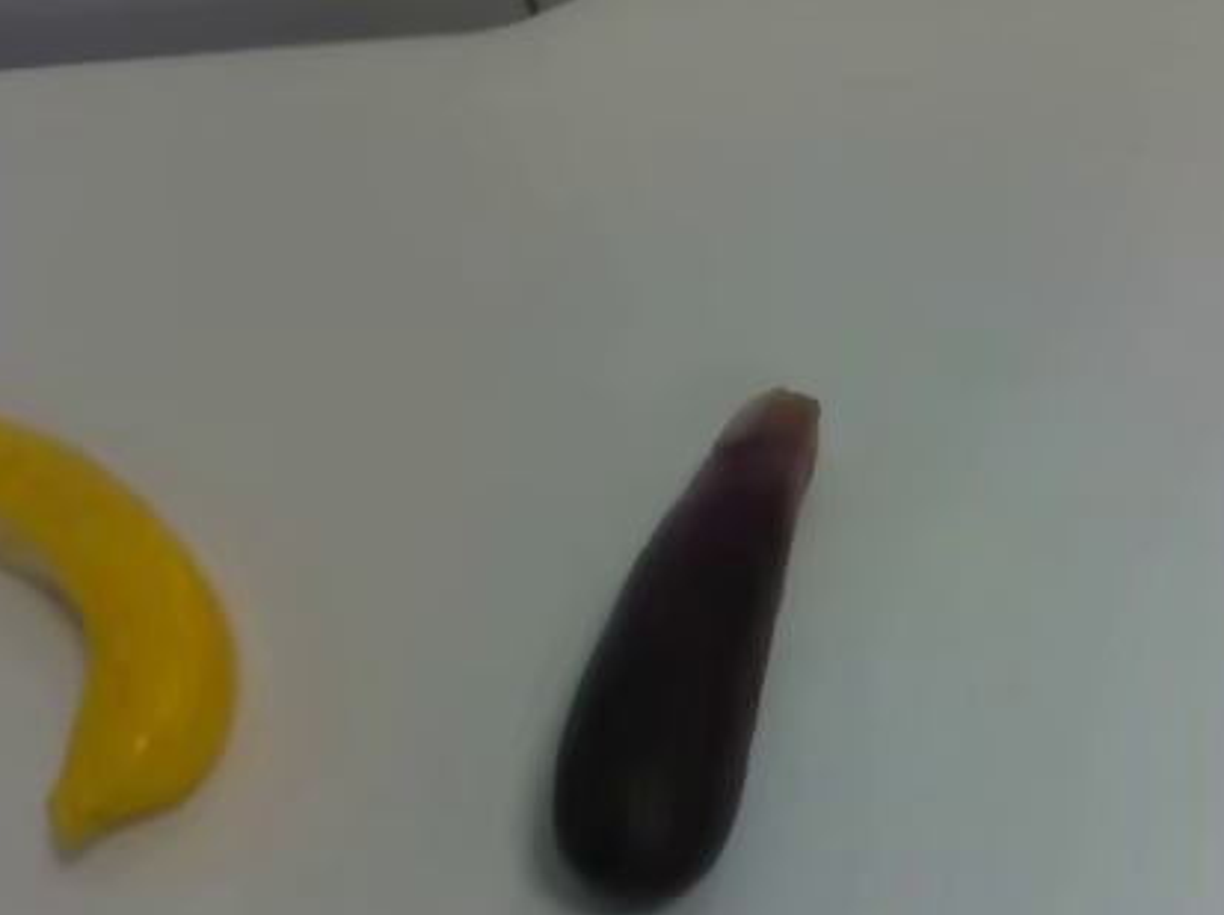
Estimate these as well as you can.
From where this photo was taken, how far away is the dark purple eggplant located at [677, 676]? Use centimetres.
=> 41.4 centimetres
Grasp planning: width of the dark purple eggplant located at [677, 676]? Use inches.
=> 1.6 inches
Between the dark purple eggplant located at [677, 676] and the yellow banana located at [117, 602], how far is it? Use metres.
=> 0.145 metres
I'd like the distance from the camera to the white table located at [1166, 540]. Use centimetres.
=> 47.6 centimetres
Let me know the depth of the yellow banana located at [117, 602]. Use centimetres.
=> 44.8 centimetres
